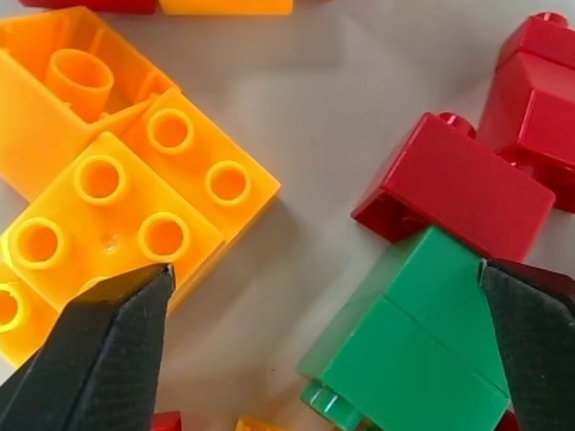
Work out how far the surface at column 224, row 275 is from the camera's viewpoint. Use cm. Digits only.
12.6
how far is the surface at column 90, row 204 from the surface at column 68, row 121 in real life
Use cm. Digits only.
1.6
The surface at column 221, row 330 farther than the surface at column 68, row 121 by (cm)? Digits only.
2.3
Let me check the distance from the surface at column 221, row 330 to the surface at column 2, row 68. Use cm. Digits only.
6.8
